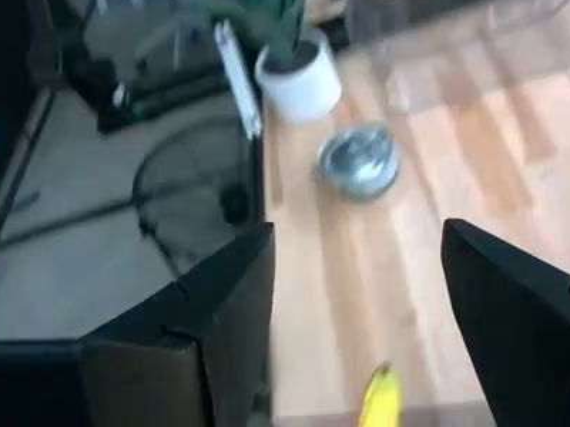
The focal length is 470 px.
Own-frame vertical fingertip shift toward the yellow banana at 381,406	down
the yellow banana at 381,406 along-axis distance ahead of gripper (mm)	112
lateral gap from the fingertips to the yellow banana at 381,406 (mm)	24 right
